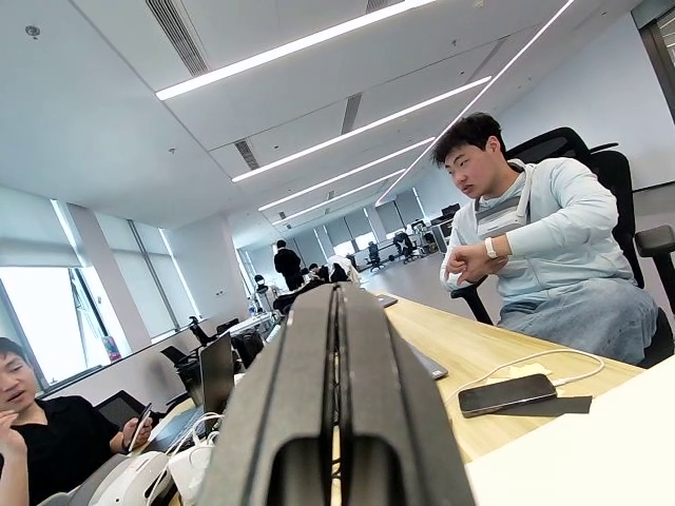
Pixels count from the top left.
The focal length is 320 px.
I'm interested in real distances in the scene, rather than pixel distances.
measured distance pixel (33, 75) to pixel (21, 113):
375 mm.
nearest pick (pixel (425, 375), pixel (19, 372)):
Pixel (425, 375).
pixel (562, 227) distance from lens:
824 mm.
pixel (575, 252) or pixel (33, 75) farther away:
Pixel (33, 75).
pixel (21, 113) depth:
2059 mm.
